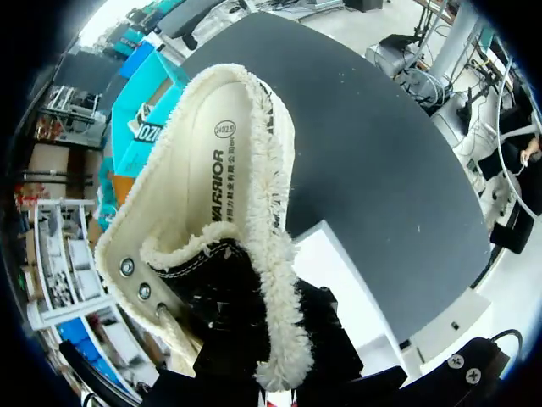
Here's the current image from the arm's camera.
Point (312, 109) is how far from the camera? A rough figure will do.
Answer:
34 cm
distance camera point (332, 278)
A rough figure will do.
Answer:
33 cm
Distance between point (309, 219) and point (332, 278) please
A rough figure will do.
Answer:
13 cm
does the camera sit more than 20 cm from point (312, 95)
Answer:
yes
